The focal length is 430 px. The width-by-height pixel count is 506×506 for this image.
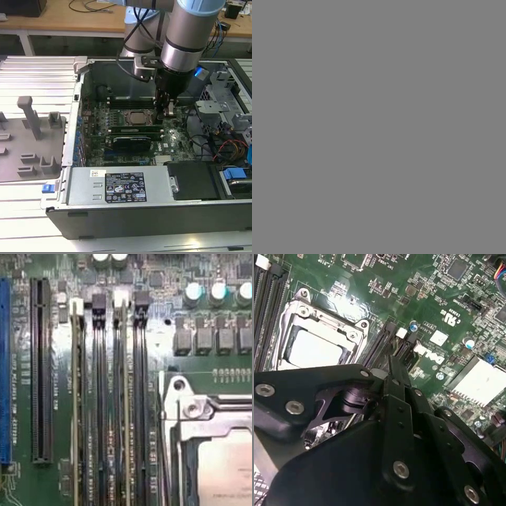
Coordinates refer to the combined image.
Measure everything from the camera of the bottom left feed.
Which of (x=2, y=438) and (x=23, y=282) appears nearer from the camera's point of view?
(x=2, y=438)

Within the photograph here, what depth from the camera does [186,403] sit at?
21.0cm

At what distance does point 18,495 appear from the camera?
20.4 centimetres

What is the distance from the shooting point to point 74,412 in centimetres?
19.2

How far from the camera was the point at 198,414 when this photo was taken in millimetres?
209

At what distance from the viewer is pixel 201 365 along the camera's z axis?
21.8 centimetres

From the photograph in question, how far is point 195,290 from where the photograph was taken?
21.7cm

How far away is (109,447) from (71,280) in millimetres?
86

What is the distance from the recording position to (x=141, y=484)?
0.206 meters

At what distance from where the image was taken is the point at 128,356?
21.6 centimetres

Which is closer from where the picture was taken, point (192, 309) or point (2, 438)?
point (2, 438)

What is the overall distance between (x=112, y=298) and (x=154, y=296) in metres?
0.024

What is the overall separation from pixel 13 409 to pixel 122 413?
0.177ft

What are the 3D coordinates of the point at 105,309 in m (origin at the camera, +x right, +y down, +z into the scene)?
(-0.010, -0.032, 0.202)

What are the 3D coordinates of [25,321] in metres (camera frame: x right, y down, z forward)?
(-0.050, -0.029, 0.219)

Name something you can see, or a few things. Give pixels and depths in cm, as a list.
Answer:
- similar stick (76,438): 20.4 cm

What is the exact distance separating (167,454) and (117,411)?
3.2 centimetres
